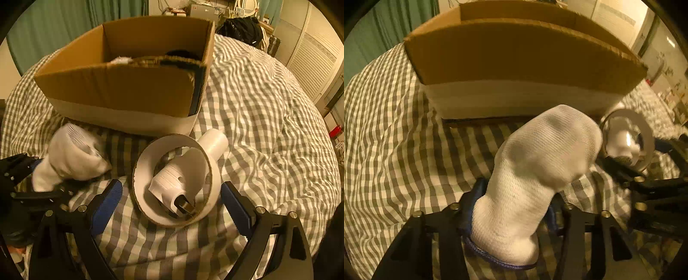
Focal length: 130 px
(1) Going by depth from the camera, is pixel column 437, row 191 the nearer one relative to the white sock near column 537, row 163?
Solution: No
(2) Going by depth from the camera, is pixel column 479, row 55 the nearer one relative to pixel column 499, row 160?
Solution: Yes
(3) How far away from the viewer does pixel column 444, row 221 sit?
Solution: In this image, the depth of pixel column 444, row 221 is roughly 6.3 cm.
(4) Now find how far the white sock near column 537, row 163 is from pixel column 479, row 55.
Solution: The straight-line distance between pixel column 479, row 55 and the white sock near column 537, row 163 is 7.2 cm.
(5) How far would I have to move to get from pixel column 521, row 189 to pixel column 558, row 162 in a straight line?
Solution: The segment joining pixel column 521, row 189 and pixel column 558, row 162 has a length of 2.7 cm.
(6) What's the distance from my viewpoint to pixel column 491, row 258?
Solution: In camera coordinates, pixel column 491, row 258 has a depth of 6.1 cm.
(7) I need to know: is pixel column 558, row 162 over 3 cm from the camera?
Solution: Yes
